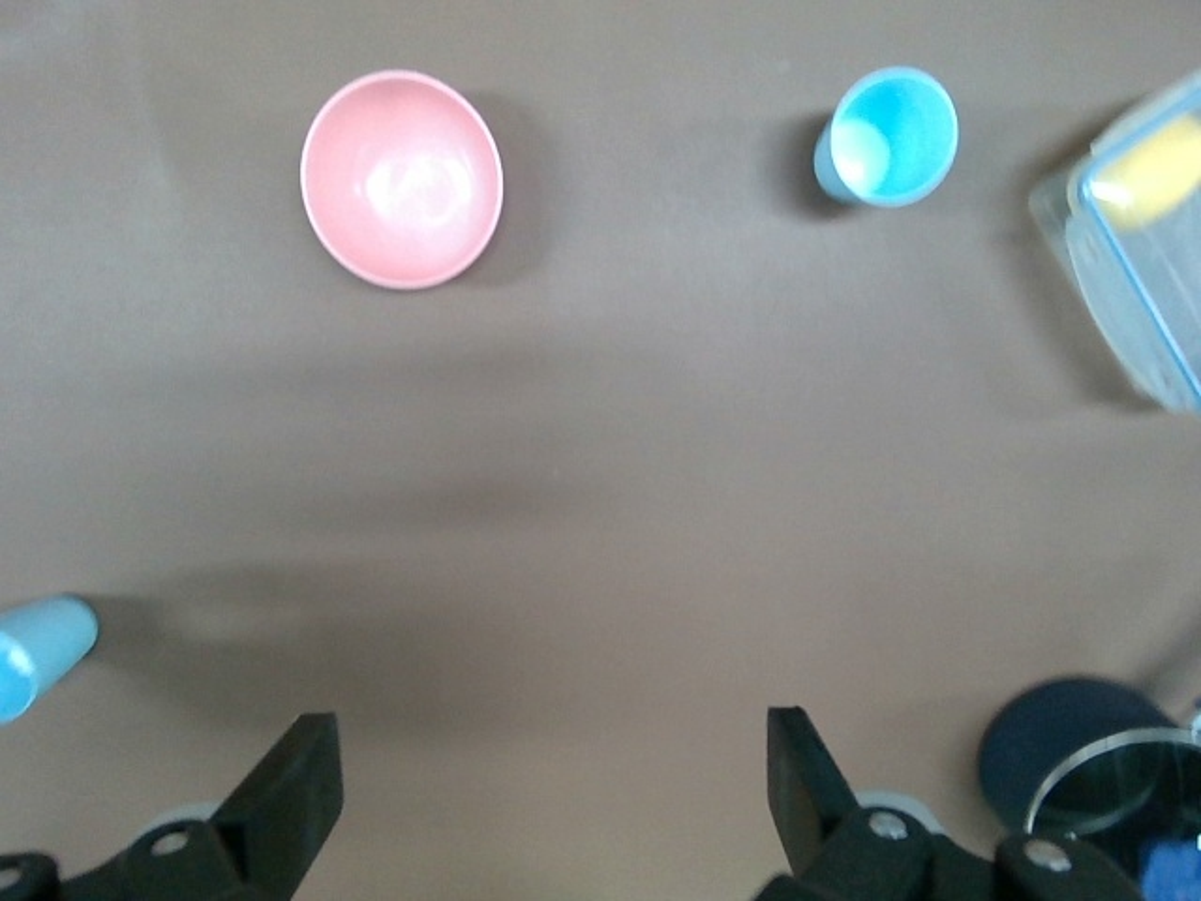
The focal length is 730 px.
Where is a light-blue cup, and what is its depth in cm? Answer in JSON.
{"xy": [890, 139], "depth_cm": 50.5}
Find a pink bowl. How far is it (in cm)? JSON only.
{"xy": [402, 183], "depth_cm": 51.4}
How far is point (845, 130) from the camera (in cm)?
50.9
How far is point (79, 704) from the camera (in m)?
0.63
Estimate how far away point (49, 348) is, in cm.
55.9
